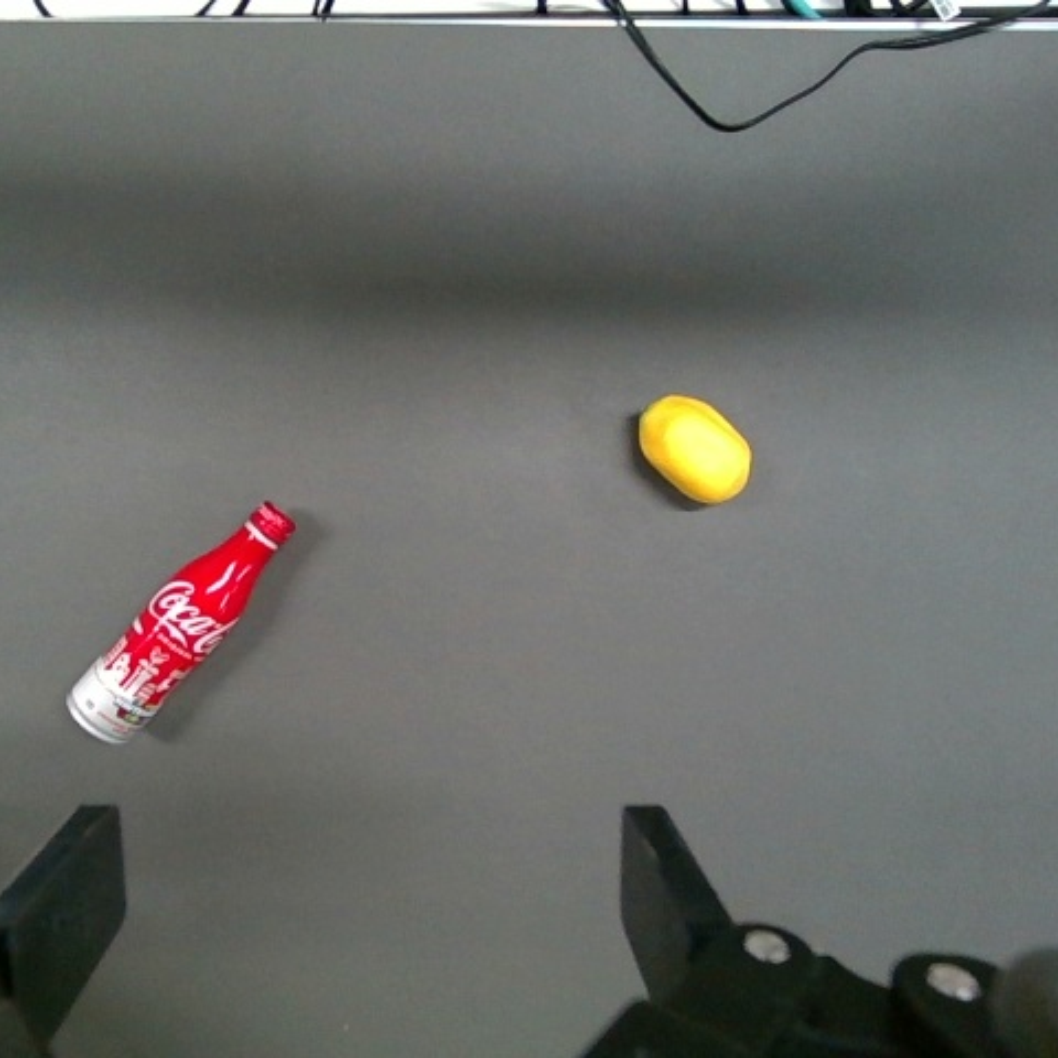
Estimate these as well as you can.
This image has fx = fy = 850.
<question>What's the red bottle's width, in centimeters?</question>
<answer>4.8 centimetres</answer>
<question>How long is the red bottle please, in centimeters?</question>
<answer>19.4 centimetres</answer>
